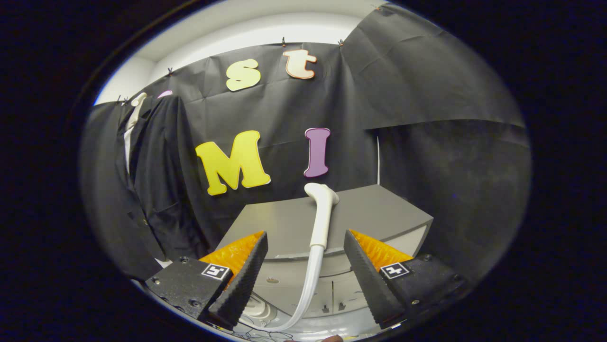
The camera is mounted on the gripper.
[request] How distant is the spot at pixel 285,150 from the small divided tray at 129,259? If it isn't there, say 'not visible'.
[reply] not visible
[request] Taking 0.2 m as the threshold, is the grey cabinet at 379,213 beyond it from the camera? Yes or no? If it isn't there, say 'not visible'.
[reply] Yes.
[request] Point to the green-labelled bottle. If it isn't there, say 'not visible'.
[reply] not visible
